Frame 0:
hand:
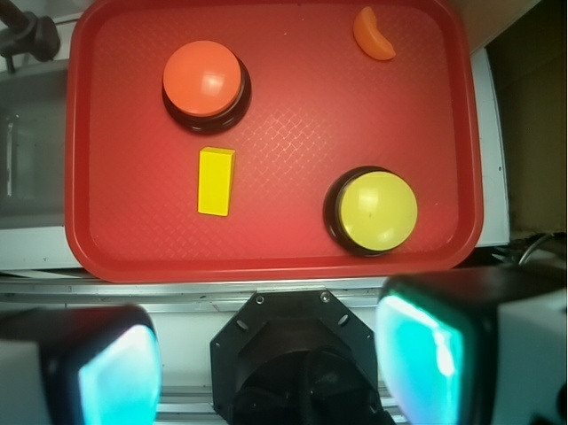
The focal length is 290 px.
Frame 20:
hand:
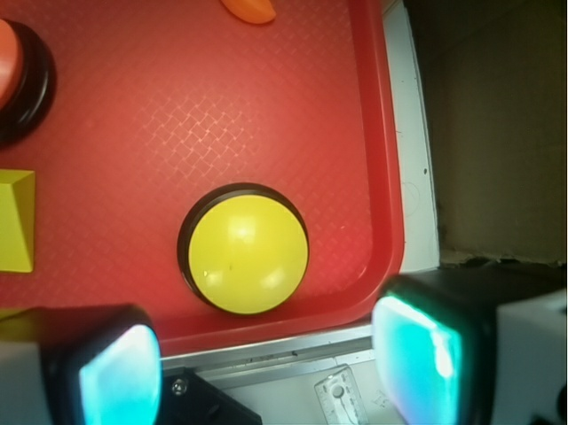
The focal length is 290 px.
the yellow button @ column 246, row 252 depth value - 6.5 inches
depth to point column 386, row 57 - 8.0 inches
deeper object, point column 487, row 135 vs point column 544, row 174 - point column 487, row 135
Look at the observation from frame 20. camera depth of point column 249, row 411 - 7.4 inches
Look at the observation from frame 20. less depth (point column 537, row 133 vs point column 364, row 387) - point column 537, row 133
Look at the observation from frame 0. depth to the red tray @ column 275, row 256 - 11.1 inches
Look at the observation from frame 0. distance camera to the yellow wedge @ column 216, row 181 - 10.8 inches
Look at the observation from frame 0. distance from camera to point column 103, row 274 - 10.6 inches
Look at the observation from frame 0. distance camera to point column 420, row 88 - 11.5 inches
